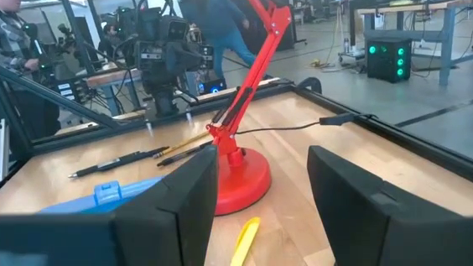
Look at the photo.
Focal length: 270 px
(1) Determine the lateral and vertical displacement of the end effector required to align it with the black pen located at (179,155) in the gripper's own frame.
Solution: left by 132 millimetres, down by 204 millimetres
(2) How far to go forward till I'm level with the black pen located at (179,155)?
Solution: 375 millimetres
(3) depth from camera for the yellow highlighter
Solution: 313 millimetres
